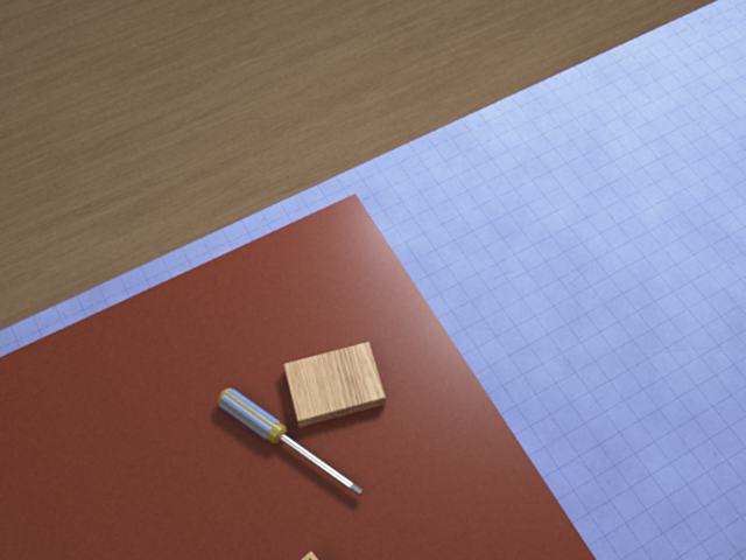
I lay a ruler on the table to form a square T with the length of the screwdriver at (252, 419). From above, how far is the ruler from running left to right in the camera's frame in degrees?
54°
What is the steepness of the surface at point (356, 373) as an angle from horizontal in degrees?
0°
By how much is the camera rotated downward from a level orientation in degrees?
61°
